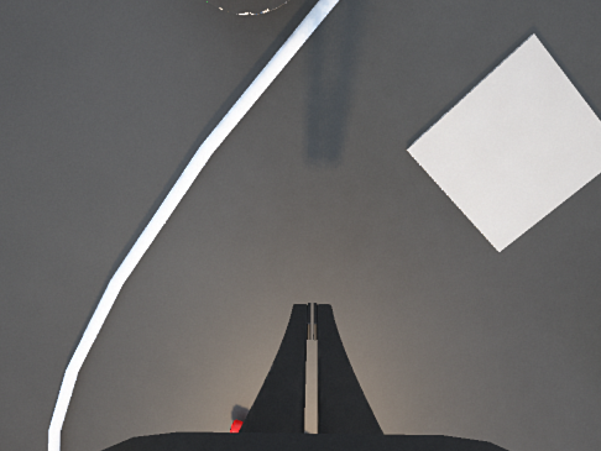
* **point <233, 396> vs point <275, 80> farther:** point <233, 396>
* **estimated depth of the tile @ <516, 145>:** 16.1 cm
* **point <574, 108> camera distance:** 15.5 cm
